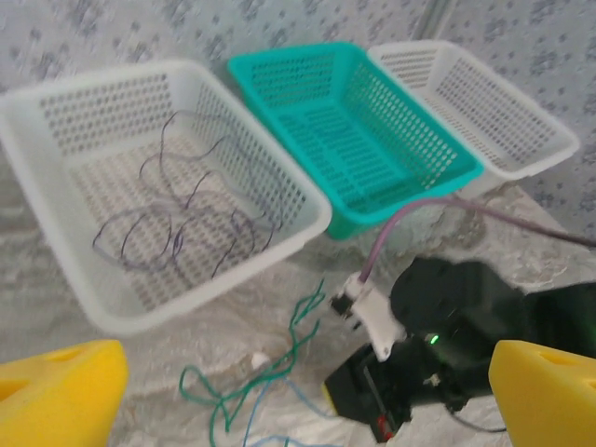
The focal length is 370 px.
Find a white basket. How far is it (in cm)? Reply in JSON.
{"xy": [79, 135], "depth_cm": 49.3}
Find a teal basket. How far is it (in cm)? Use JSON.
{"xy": [373, 148], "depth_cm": 65.9}
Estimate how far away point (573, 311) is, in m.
0.24
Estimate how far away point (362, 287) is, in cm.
33.9
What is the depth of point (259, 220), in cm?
50.3
